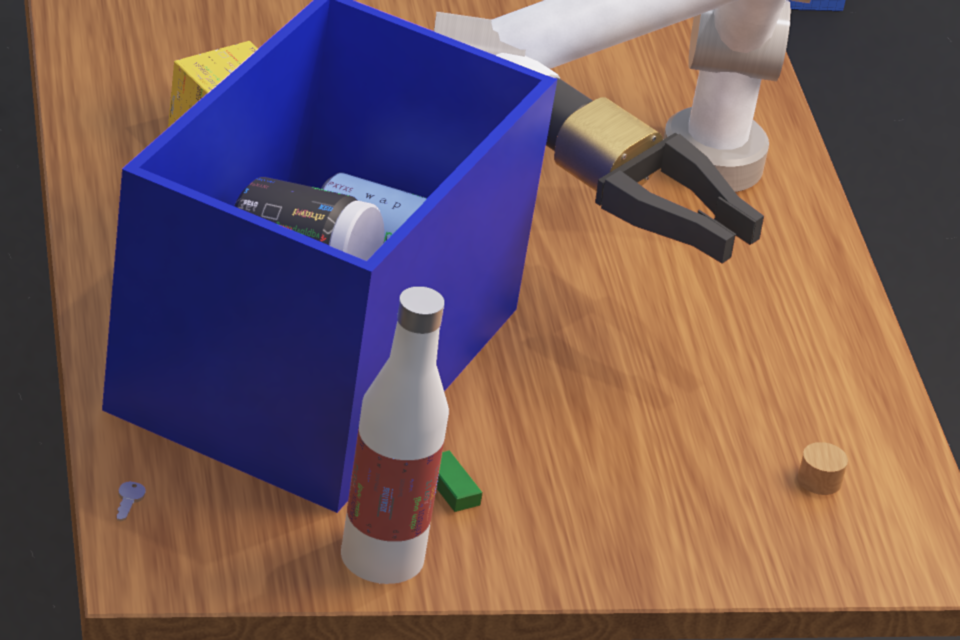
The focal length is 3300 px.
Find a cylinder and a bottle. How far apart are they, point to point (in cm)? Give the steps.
Cylinder: pixel (822, 468), depth ≈ 247.3 cm
Bottle: pixel (398, 450), depth ≈ 226.6 cm
Gap across the image ≈ 31.4 cm
Depth gap = 247.3 - 226.6 = 20.7 cm
Straight-line distance = sqrt(gap across the image^2 + depth gap^2) = sqrt(31.4^2 + 20.7^2) = 37.6 cm
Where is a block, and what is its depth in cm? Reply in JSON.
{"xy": [457, 484], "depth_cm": 241.5}
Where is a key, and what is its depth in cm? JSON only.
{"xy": [129, 498], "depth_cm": 237.1}
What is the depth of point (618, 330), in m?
2.62
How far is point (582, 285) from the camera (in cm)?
265.6
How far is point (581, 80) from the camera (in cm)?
289.7
